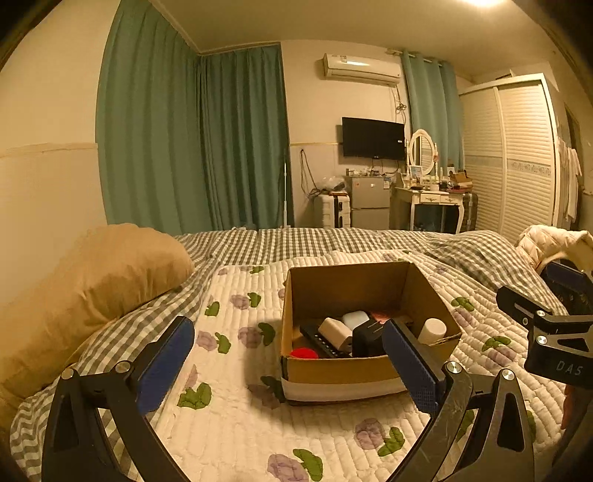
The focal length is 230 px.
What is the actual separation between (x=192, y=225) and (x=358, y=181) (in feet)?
5.079

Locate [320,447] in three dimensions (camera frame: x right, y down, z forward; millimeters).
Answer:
(37, 217, 185)

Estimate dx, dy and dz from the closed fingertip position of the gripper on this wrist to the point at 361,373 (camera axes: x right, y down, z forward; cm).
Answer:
(7.8, 9.1, 7.5)

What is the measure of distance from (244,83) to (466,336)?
2.726 m

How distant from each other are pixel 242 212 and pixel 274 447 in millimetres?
2422

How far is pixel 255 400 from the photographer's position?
227mm

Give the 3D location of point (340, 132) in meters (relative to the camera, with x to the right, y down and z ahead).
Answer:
(0.562, -1.276, 2.112)

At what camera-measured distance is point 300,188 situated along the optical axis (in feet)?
7.653

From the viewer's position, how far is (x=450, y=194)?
6.162 feet

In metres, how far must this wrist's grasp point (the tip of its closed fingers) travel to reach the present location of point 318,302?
0.268

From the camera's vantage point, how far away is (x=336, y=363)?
200mm

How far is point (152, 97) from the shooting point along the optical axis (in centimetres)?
106.9

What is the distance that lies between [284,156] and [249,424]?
7.904 feet

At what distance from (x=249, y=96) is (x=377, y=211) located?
1.803 meters

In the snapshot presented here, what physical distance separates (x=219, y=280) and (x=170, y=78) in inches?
72.75

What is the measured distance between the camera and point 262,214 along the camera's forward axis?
8.031 ft

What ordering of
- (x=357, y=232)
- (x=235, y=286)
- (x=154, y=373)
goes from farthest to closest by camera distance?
(x=357, y=232) → (x=235, y=286) → (x=154, y=373)

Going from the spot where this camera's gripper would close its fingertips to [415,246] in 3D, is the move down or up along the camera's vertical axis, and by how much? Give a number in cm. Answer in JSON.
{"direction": "up", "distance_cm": 5.8}

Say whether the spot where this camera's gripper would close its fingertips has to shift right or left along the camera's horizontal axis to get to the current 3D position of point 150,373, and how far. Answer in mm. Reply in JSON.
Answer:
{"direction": "left", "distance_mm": 50}

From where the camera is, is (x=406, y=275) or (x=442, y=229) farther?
(x=442, y=229)

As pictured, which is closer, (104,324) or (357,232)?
(104,324)

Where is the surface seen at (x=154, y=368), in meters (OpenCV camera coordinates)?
(-0.050, 0.043, 0.067)

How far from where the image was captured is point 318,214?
84.15 inches

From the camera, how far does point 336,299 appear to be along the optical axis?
385 mm

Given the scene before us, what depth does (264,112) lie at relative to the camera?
2.096 metres

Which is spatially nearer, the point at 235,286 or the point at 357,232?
the point at 235,286

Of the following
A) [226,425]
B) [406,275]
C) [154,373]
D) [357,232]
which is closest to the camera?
[154,373]
